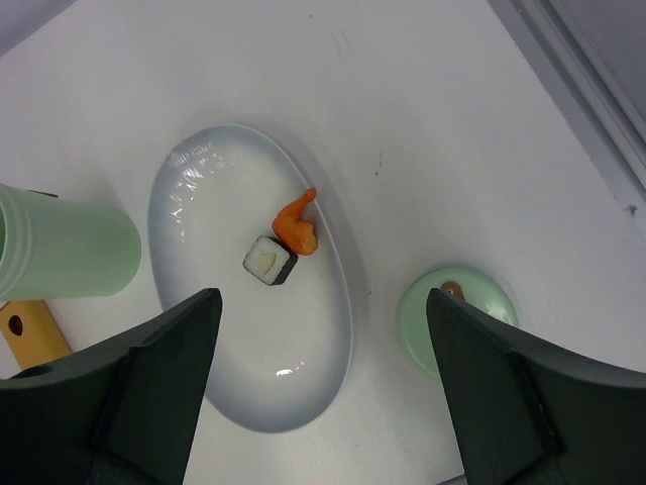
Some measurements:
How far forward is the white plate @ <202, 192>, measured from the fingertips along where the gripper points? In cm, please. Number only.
24.5
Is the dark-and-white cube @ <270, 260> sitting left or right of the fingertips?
left
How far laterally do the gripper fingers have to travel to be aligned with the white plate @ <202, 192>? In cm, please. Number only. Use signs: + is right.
-13.5
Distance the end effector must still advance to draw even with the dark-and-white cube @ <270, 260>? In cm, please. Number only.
16.1
